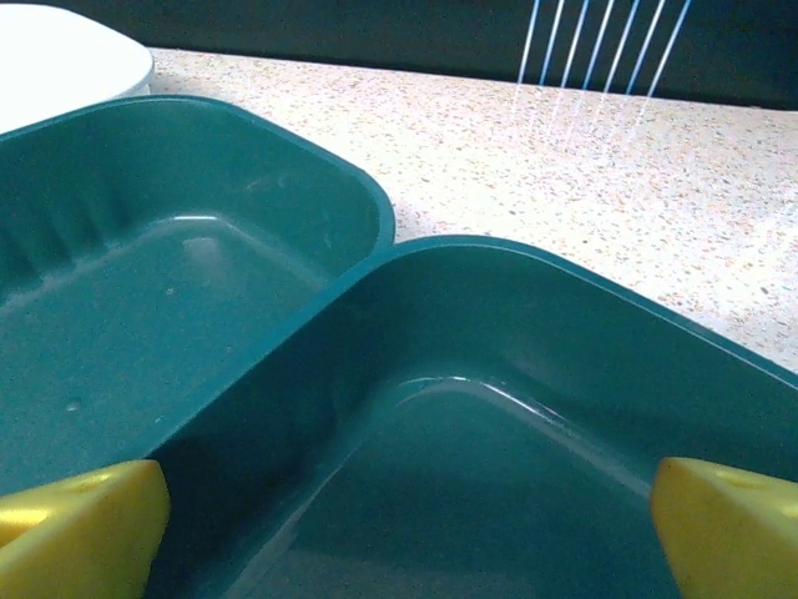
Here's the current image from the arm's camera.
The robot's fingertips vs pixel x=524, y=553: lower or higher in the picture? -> higher
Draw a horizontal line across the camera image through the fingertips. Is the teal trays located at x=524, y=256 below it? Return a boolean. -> false
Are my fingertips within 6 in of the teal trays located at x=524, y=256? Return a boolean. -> true
